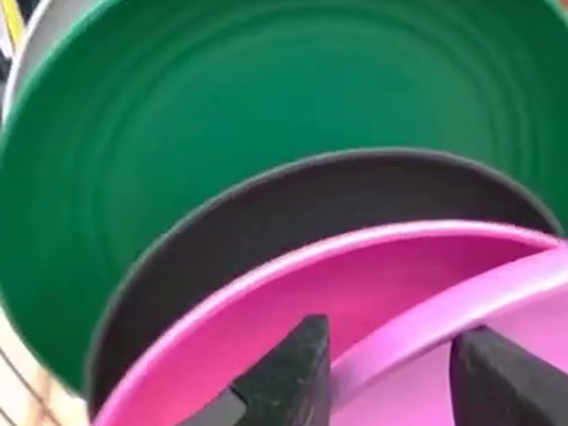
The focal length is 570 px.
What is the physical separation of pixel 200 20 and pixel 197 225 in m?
0.064

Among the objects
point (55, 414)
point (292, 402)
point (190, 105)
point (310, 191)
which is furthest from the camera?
point (55, 414)

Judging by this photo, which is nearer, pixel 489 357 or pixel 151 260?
pixel 489 357

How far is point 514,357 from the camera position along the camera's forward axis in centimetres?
8.1

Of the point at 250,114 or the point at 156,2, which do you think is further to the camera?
the point at 250,114

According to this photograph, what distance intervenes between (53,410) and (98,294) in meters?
0.168

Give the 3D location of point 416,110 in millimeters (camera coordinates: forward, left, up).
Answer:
(220, -51, 39)

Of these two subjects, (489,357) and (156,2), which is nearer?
(489,357)

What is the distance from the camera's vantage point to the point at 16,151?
178 millimetres

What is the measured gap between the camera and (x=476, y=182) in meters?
0.182

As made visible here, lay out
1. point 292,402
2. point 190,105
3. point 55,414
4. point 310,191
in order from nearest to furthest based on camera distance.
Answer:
point 292,402
point 310,191
point 190,105
point 55,414

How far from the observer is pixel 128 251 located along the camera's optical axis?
8.59 inches

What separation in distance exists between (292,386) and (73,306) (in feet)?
0.525

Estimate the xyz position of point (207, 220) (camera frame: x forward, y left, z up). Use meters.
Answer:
(0.170, 0.022, -0.002)

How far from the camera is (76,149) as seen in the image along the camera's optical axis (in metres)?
0.193

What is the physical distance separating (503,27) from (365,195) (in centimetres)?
8.7

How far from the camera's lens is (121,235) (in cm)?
21.6

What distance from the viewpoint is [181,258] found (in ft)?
0.561

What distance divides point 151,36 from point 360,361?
123 millimetres

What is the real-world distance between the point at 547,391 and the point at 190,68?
0.513 ft

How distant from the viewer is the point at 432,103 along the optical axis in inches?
8.65

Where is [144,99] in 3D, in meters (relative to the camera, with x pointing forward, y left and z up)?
(0.195, 0.046, 0.037)

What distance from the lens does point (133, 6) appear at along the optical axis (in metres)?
0.167
